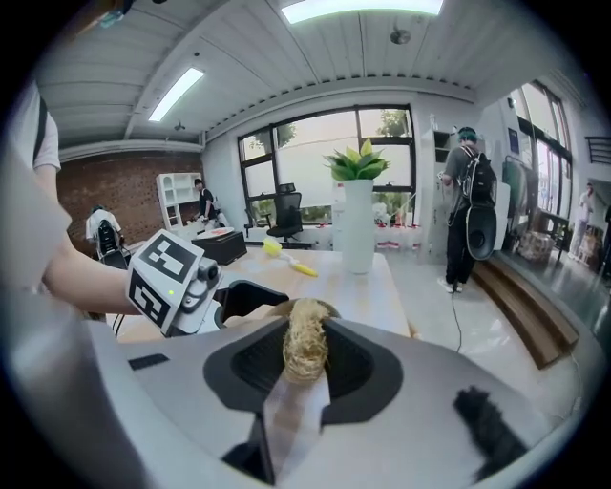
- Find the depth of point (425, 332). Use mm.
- 903 millimeters
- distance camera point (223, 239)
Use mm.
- 487 millimeters
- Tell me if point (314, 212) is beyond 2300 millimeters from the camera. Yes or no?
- yes
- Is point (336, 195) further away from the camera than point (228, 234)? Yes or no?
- yes
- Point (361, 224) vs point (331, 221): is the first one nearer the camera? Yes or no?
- yes
